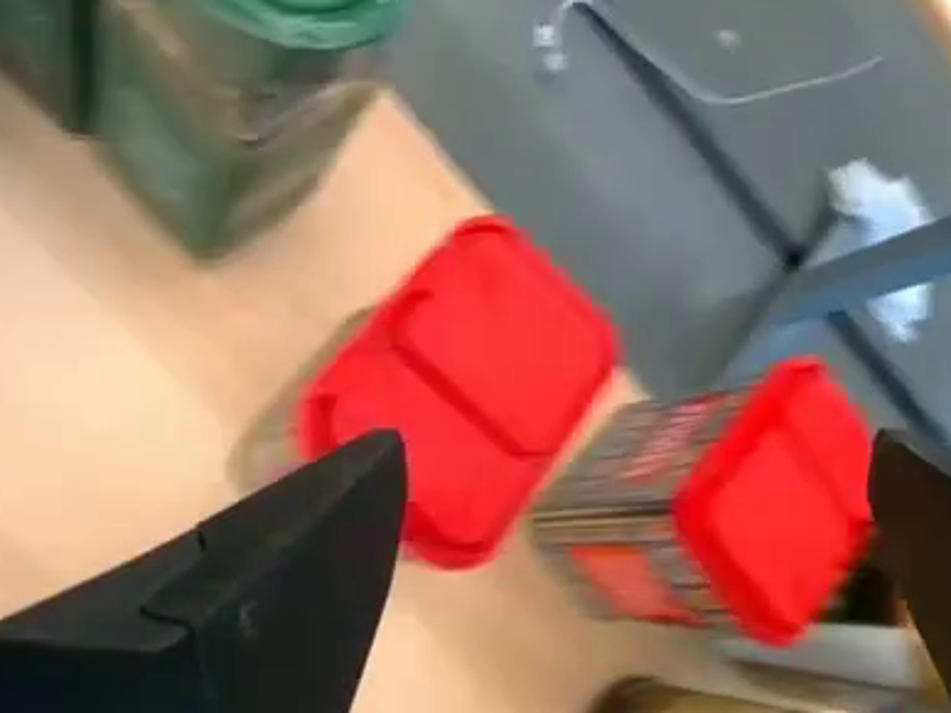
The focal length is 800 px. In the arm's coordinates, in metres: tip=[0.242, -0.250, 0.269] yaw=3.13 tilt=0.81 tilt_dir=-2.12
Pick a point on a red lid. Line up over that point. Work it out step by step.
Red lid: pixel (470, 370)
Where the gripper would land: (492, 497)
Error right in the picture ≈ -0.006 m
Error up in the picture ≈ 0.024 m
Picture right, in the arm's axes = (cos(yaw), sin(yaw)) = (cos(3.13), sin(3.13)) = (-1.000, 0.012)
Picture up, in the arm's axes = (-sin(yaw), cos(yaw)) = (-0.012, -1.000)
Move = error right × picture right + error up × picture up = -0.006 × (-1.000, 0.012) + 0.024 × (-0.012, -1.000) = (0.006, -0.024) m
Goal = tip + move = (0.242, -0.250) + (0.006, -0.024) = (0.248, -0.274) m
Length of the move = √(0.006² + (-0.024)²) = 0.025 m
Lined up already (within 0.02 m)? 0.025 ≥ 0.02, so no
